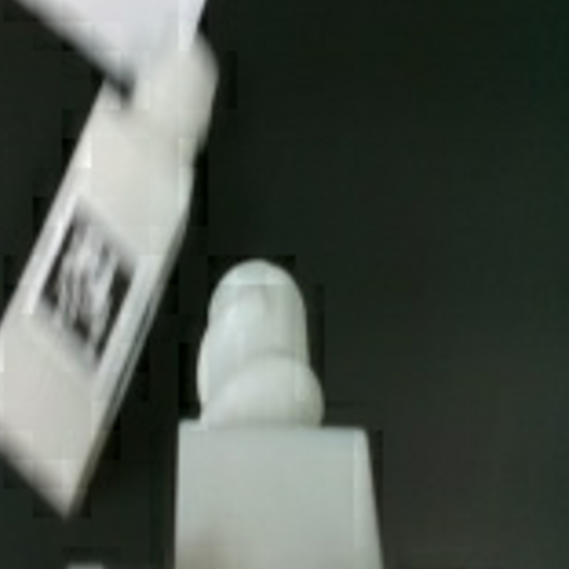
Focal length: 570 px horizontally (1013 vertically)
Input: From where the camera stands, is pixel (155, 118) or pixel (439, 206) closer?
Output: Pixel (155, 118)
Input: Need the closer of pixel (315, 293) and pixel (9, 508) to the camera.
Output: Pixel (9, 508)
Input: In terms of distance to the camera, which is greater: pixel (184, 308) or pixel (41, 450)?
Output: Pixel (184, 308)
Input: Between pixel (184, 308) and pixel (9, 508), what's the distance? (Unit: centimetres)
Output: Approx. 6.4cm
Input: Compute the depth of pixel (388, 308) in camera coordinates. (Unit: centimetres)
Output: Approx. 20.9cm
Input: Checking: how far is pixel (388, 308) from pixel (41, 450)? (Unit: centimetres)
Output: Approx. 12.0cm
